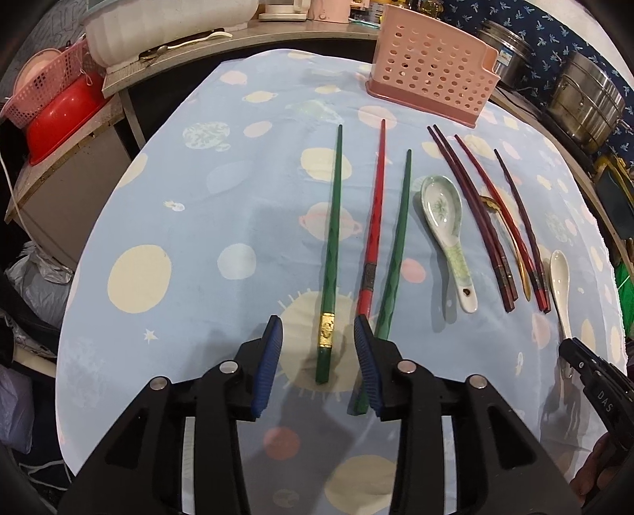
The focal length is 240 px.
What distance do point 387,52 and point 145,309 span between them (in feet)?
1.241

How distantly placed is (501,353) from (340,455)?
13.5 centimetres

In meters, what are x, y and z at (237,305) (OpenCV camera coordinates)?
(-0.048, 0.029, 0.138)

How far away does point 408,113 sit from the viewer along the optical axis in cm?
27.2

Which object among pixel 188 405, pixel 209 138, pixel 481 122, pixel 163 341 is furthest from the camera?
pixel 481 122

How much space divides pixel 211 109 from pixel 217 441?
31.4 cm

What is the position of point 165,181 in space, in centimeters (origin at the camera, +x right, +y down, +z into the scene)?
(-13.3, -6.7, 17.8)

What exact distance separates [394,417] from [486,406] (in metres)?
0.031

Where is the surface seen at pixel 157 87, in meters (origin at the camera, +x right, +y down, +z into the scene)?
(-0.291, -0.309, 0.290)

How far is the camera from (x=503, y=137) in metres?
0.297

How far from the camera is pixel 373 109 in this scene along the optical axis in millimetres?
263

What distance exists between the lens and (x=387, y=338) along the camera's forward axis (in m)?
0.136

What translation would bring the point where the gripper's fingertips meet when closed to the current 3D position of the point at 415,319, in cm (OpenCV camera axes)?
(6.3, 0.5, 1.4)

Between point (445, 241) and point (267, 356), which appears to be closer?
point (267, 356)

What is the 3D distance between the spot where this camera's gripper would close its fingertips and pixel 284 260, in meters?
0.046

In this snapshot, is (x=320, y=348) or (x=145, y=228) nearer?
(x=320, y=348)

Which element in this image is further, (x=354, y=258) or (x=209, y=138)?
(x=209, y=138)

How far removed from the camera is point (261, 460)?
93 millimetres

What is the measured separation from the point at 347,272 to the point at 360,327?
53 mm

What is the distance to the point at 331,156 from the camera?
0.208m

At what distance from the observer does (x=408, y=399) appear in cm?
6.3

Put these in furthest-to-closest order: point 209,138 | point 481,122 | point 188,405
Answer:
1. point 481,122
2. point 209,138
3. point 188,405

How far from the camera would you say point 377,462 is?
98 mm

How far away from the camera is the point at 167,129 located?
0.210 m

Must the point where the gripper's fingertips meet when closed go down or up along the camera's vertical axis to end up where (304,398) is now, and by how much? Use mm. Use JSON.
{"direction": "down", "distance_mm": 41}

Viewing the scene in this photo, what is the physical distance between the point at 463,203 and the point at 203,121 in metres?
0.288

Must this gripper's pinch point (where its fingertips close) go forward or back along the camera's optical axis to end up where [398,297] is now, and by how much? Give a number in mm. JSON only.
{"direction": "forward", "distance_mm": 20}
